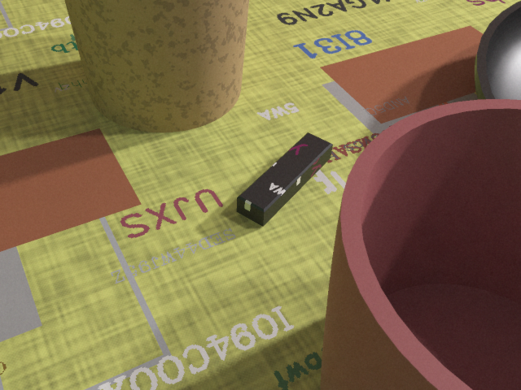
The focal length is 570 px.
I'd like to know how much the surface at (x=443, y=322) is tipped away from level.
about 0°

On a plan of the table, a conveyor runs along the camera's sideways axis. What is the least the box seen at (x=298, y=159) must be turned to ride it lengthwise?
about 54°

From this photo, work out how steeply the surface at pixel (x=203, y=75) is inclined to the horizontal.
about 87°

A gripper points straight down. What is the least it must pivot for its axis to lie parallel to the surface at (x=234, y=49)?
about 3°

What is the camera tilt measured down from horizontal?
about 45°

